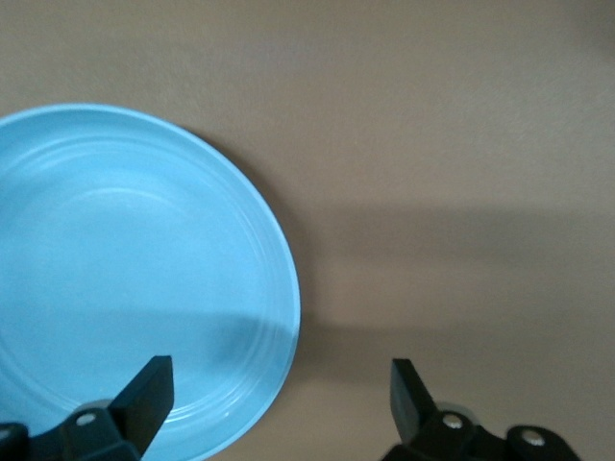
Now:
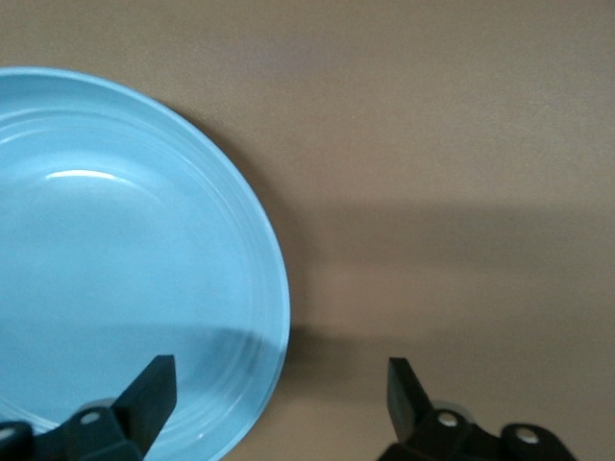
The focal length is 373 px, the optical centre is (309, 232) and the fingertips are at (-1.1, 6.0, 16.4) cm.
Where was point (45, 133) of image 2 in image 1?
[90, 156]
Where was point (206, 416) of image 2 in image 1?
[230, 396]
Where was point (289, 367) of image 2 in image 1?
[302, 351]
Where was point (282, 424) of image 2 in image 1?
[295, 403]
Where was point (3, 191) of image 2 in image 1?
[44, 203]
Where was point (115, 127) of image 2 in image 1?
[149, 150]
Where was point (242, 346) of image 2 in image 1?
[258, 333]
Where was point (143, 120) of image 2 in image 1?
[172, 144]
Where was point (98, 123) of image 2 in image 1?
[135, 147]
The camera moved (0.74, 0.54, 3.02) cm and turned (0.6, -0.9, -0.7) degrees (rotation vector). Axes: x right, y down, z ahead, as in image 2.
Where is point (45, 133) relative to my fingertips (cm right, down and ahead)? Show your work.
Same point in image 1: (90, 156)
Lens distortion: small
Without the rotation = (90, 156) rotated by (-0.6, 0.9, 0.7) degrees = (99, 158)
Disparity in x = 99 - 45 = 54 px
Pixels from centre = 99 - 309 = -210 px
Depth = (focal length * move right - pixels from centre * move ahead) / disparity = (373 * 0.74 - (-210) * 3.02) / 54 = (276.02 - (-634.2)) / 54 = 910.22 / 54 = 16.9 cm
Right of the camera = (x - centre x) * depth / focal length = (45 - 309) * 16.9 / 373 = -12.0 cm
Down from the camera = (y - centre y) * depth / focal length = (133 - 232) * 16.9 / 373 = -4.5 cm
Offset = (right, down, depth) - fingertips = (-12.0, -4.5, 16.9) - (-1.1, 6.0, 16.4) = (-10.9, -10.5, 0.5) cm
Would closing now pinch that exact spot? no
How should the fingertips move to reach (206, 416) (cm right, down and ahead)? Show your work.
Same point in image 1: (230, 396)
Lens distortion: small
Without the rotation = (230, 396) rotated by (-0.6, 0.9, 0.7) degrees = (234, 399)
Disparity in x = 234 - 206 = 28 px
Pixels from centre = 234 - 309 = -75 px
Depth = (focal length * move right - pixels from centre * move ahead) / disparity = (373 * 0.74 - (-75) * 3.02) / 28 = (276.02 - (-226.5)) / 28 = 502.52 / 28 = 17.9 cm
Right of the camera = (x - centre x) * depth / focal length = (206 - 309) * 17.9 / 373 = -4.9 cm
Down from the camera = (y - centre y) * depth / focal length = (416 - 232) * 17.9 / 373 = 8.8 cm
Offset = (right, down, depth) - fingertips = (-4.9, 8.8, 17.9) - (-1.1, 6.0, 16.4) = (-3.8, 2.8, 1.5) cm
Would closing now pinch that exact spot? no
